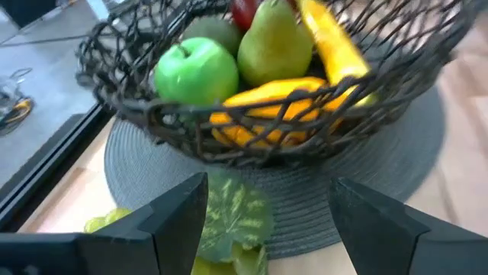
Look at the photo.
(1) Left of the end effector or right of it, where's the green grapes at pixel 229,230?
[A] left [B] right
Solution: [A] left
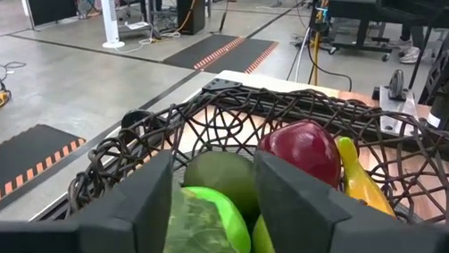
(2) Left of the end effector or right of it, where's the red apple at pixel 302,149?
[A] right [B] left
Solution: [A] right
